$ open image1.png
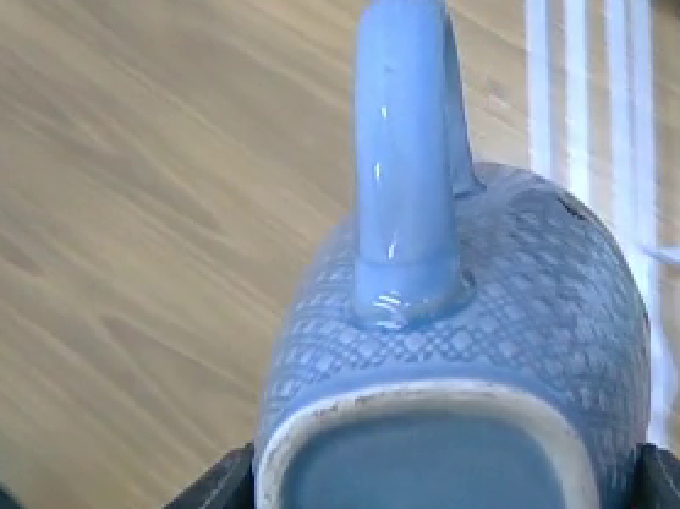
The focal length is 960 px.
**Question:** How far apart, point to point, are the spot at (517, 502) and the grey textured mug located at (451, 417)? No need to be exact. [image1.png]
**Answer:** 13mm

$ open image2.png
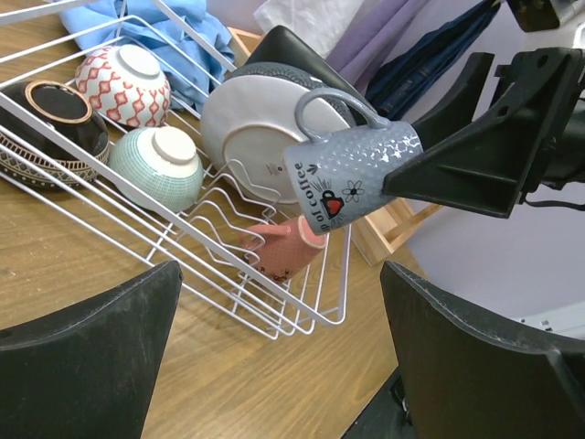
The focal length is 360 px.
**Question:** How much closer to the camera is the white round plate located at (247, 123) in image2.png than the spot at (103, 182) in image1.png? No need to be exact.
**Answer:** 131mm

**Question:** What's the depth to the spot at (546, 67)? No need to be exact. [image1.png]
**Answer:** 425mm

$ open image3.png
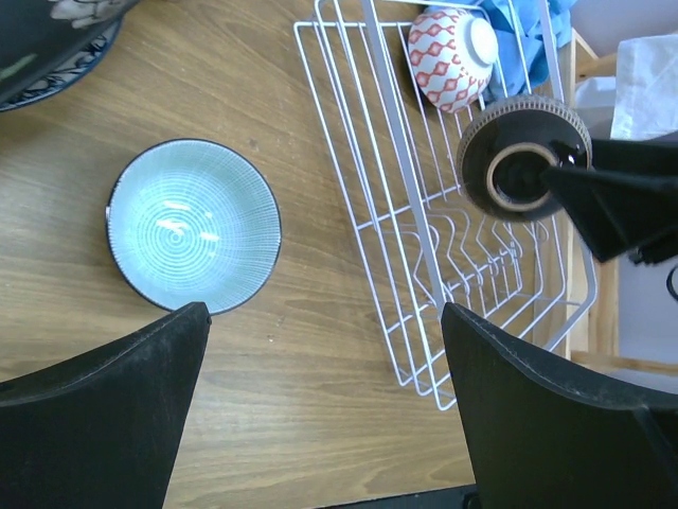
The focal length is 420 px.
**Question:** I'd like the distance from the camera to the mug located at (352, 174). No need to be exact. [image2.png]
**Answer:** 233mm

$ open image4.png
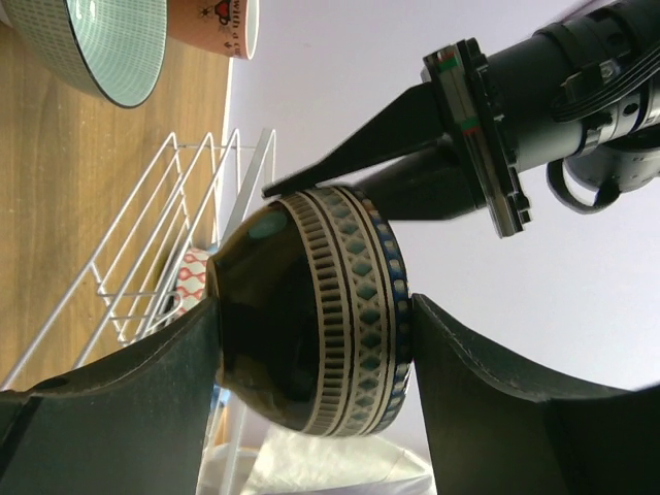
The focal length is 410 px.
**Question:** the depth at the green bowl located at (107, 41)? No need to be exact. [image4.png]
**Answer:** 241mm

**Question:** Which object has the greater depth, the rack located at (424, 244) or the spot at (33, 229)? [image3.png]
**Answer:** The rack located at (424, 244)

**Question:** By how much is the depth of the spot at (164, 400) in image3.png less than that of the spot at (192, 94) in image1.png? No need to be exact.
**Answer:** 403mm

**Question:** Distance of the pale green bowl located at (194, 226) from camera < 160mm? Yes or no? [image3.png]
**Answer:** No

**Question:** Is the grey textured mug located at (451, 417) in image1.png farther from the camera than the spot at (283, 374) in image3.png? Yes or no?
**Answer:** No

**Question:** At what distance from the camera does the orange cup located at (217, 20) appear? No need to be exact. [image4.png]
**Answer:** 353mm

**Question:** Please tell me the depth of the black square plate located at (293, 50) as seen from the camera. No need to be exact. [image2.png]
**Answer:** 445mm

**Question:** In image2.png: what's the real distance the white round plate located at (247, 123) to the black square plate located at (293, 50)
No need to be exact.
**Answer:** 124mm

